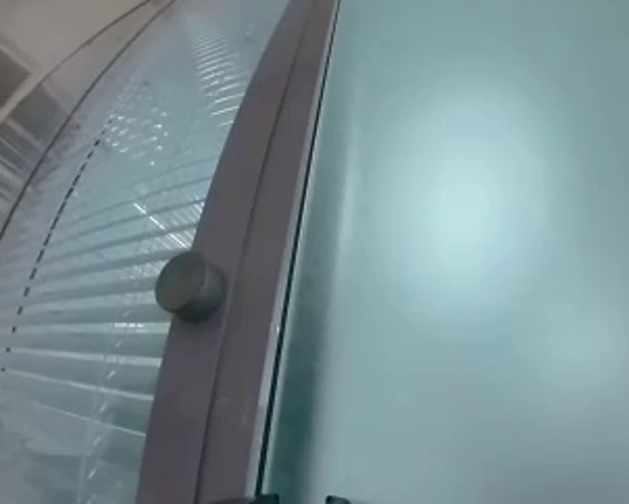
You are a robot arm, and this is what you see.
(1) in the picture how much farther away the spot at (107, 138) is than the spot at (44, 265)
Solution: approximately 87 millimetres
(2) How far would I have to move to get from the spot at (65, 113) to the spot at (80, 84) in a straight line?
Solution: approximately 120 millimetres
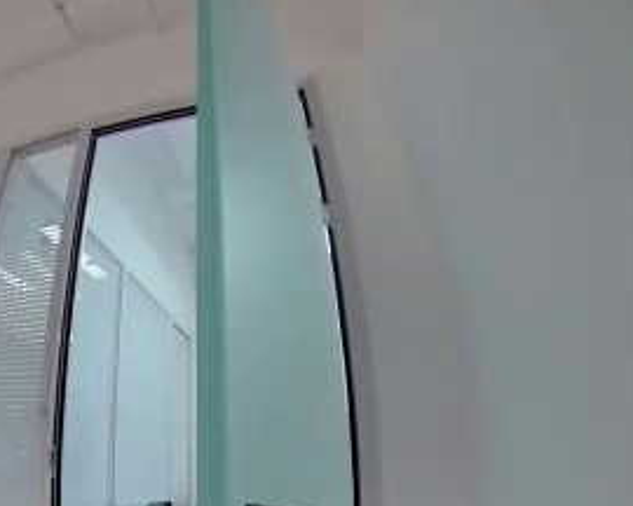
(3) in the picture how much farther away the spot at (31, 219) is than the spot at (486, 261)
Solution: approximately 230 millimetres
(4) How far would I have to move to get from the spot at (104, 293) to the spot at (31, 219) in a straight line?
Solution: approximately 495 millimetres
